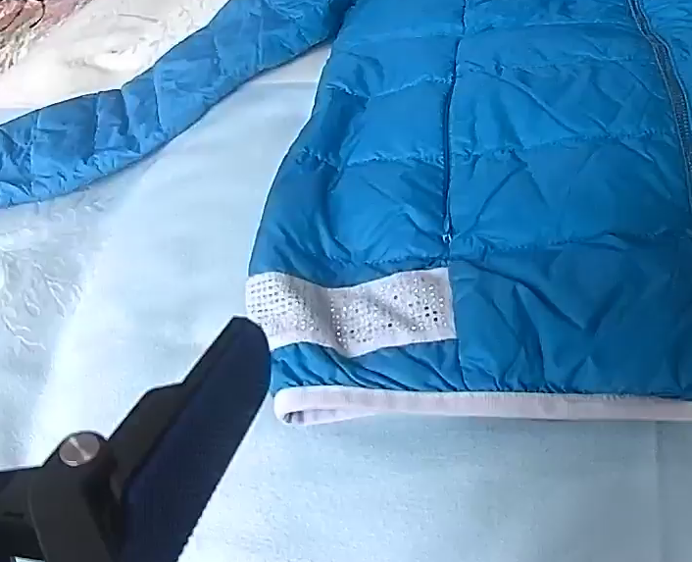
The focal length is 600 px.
The distance between the camera and the blue quilted jacket near [614, 124] comes out to 29 centimeters.
Point [429, 550] appears at a camera distance of 22 centimeters.
As the crow flies, the blue quilted jacket near [614, 124] to the bed near [417, 543] is 23 centimeters.
Depth comparison of point [408, 453] and point [537, 513]: the farther is point [408, 453].
For point [137, 281] versus the bed near [417, 543], the deeper object is point [137, 281].
The distance separating point [137, 281] and point [492, 560] is roughly 27 centimeters.
The distance of point [572, 500] from point [429, 550] is about 6 centimeters.
The z-distance from the camera to point [477, 383] is 23 centimeters.
